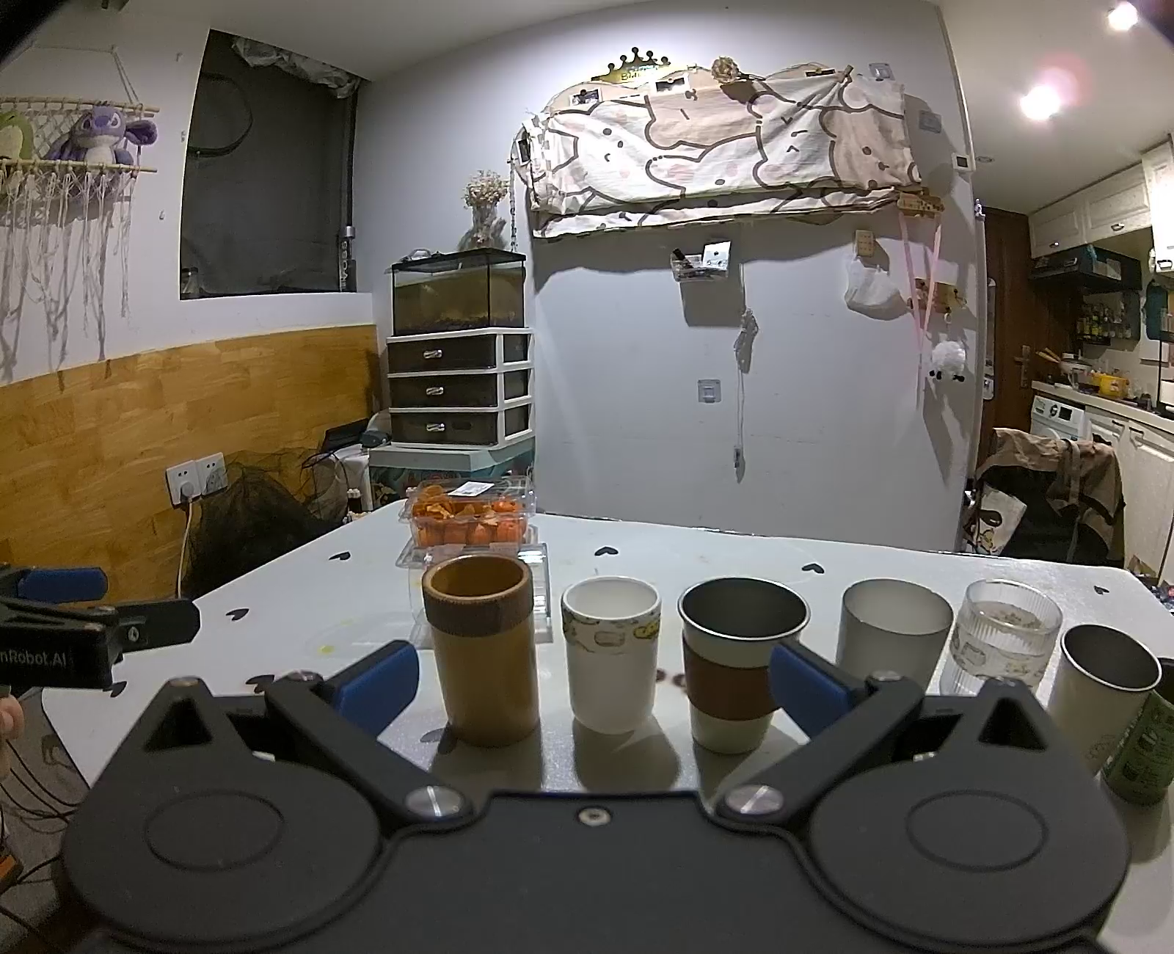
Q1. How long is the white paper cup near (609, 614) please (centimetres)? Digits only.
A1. 11.1

